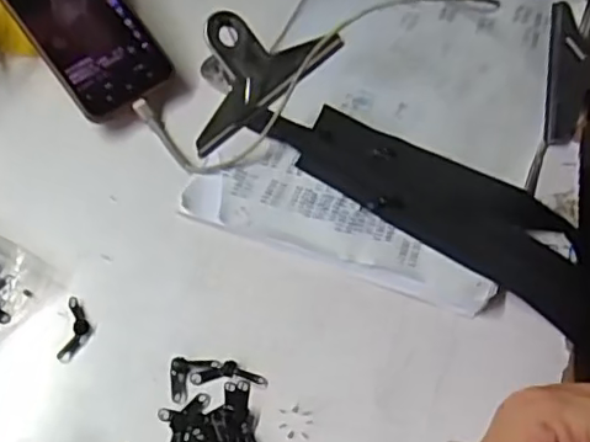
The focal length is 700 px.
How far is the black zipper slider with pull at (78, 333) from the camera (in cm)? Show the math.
Edge pixels: (77, 297), (63, 361)
Physical size: about 4.0 cm
Apparent size = sqrt((77 - 63)^2 + (361 - 297)^2) = 66 px
Distance = focal length * physical size / apparent size = 700 * 4.0 / 66 = 42.4 cm
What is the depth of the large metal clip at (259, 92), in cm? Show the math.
Edge pixels: (209, 43), (343, 43)
Physical size: about 9.7 cm
Apparent size = 343 - 209 = 134 px
Distance = focal length * physical size / apparent size = 700 * 9.7 / 134 = 50.7 cm
